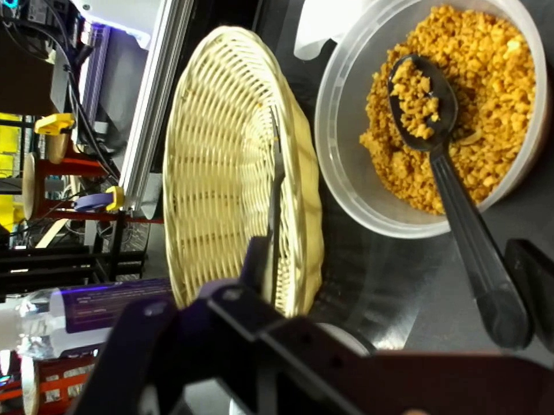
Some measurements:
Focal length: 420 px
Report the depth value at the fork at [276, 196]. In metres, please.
0.295
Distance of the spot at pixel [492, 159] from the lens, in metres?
0.181
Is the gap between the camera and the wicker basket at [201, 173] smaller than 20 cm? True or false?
false
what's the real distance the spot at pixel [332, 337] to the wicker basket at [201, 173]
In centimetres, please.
28.2
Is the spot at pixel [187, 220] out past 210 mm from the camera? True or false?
true
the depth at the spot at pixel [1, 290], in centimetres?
203.3
